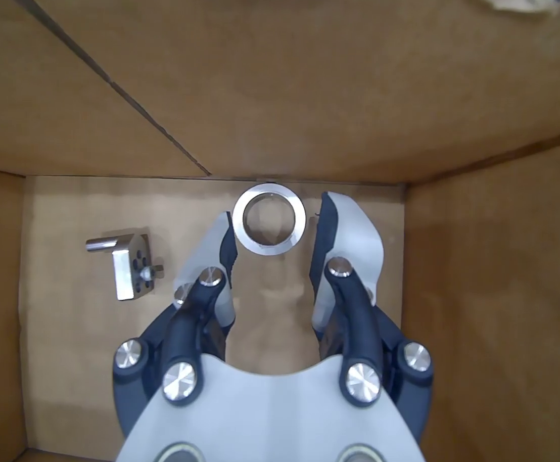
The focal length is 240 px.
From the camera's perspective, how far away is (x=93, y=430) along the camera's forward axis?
17.8cm

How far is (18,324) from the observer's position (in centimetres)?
17.2

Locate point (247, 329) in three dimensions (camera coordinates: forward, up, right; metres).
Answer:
(0.179, -0.072, -0.025)

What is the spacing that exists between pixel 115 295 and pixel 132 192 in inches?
3.03

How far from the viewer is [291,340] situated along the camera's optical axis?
0.180 m

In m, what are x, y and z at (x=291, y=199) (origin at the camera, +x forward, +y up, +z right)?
(0.165, 0.021, 0.006)

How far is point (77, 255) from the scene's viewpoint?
0.174 meters

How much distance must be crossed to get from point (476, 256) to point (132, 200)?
21.7 centimetres

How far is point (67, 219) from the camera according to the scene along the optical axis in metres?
0.173

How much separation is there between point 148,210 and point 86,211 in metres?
0.047

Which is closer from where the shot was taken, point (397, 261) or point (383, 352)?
point (383, 352)

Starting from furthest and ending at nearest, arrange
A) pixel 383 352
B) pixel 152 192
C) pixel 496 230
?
pixel 152 192
pixel 496 230
pixel 383 352

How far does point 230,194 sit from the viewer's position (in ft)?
0.578

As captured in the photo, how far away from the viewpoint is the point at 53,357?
0.175 m

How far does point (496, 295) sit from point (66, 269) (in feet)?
0.872

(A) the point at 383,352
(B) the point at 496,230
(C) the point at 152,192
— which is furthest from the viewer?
(C) the point at 152,192

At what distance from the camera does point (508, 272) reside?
0.097 metres

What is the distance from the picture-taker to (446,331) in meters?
0.134

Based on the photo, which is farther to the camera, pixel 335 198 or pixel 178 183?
pixel 178 183

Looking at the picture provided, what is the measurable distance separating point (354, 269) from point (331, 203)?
3.5 cm

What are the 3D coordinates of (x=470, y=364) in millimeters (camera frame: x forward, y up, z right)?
(116, -67, 95)

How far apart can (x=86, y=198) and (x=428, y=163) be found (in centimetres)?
22.8

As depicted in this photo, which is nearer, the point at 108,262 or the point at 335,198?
the point at 335,198
